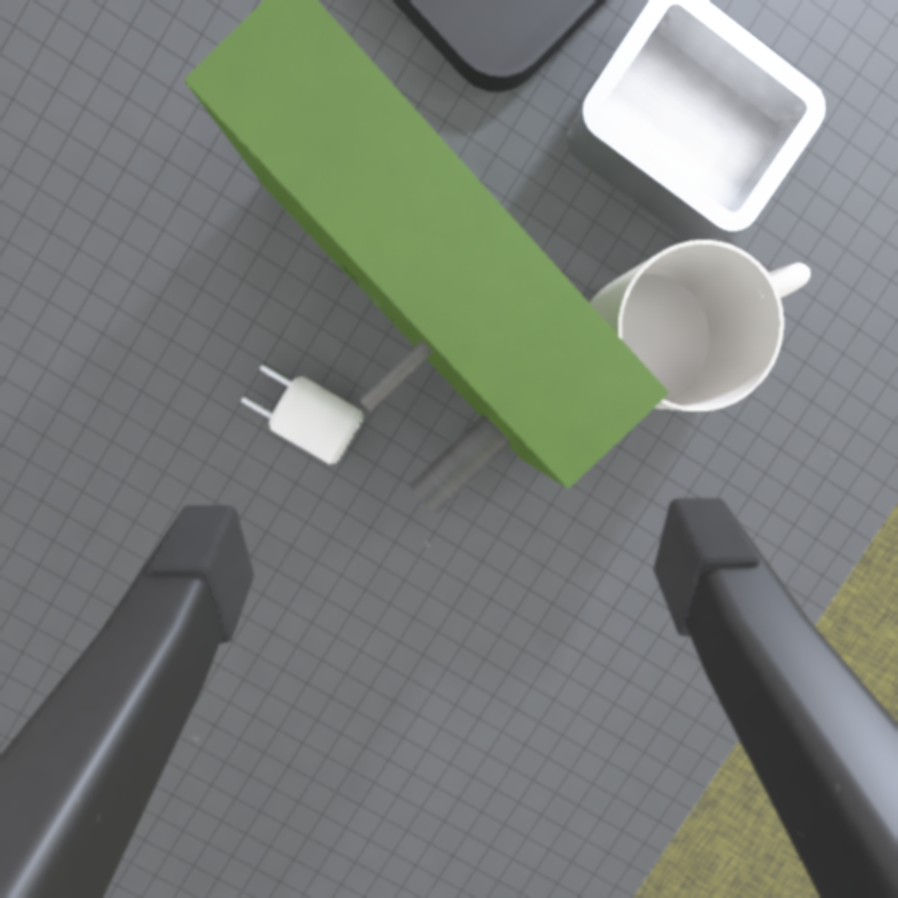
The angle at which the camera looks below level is 84 deg.
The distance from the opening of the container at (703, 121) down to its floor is 1 inch.
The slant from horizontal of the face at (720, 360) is 90 deg.
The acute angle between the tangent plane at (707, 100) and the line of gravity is 90 deg.
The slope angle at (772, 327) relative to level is 89 deg.
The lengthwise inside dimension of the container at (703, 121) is 3 inches.
